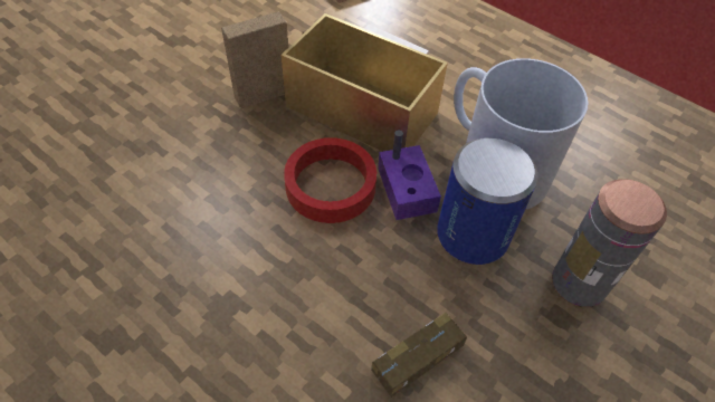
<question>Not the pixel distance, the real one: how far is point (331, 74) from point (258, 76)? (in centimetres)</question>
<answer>9.8 centimeters.</answer>
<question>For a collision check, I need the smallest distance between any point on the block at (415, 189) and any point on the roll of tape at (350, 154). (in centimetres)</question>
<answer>0.8 centimeters.</answer>
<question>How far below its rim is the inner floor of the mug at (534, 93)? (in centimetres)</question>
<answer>11.6 centimeters.</answer>
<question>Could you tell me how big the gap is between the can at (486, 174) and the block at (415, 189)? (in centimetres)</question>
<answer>0.7 centimeters.</answer>
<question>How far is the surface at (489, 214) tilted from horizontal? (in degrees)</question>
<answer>90°.</answer>
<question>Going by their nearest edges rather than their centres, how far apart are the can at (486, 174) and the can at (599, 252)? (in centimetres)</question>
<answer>4.7 centimeters.</answer>
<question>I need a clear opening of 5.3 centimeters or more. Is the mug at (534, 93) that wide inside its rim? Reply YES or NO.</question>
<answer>YES.</answer>
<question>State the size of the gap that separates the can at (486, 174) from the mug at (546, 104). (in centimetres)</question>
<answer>0.5 centimeters.</answer>
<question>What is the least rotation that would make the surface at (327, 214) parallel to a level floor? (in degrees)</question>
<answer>89°.</answer>
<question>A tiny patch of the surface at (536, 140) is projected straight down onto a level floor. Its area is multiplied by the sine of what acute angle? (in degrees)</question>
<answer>0°.</answer>
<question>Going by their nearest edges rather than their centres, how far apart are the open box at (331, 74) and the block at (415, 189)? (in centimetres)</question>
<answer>0.5 centimeters.</answer>
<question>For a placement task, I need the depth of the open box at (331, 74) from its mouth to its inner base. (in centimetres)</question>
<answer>7.4 centimeters.</answer>
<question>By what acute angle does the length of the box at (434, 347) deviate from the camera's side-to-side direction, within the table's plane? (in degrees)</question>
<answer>35°.</answer>
